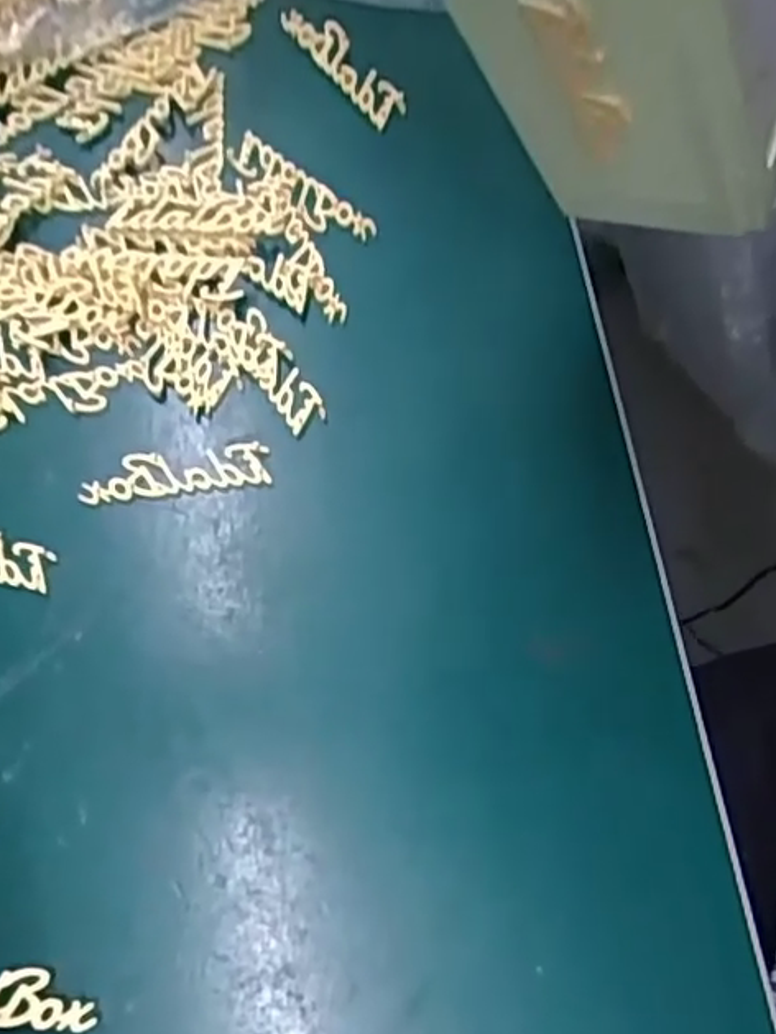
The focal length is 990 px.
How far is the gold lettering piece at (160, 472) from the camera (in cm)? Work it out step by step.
Edges: (80, 486), (268, 466)
Physical size ≈ 5.5 cm
Size in pixels = sqrt((268 - 80)^2 + (486 - 466)^2) = 189 px
Distance = focal length * physical size / size in pixels = 990 * 5.5 / 189 = 28.8 cm
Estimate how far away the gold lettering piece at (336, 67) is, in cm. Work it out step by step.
Edges: (295, 8), (396, 117)
Physical size ≈ 4.9 cm
Size in pixels = sqrt((396 - 295)^2 + (117 - 8)^2) = 149 px
Distance = focal length * physical size / size in pixels = 990 * 4.9 / 149 = 32.6 cm
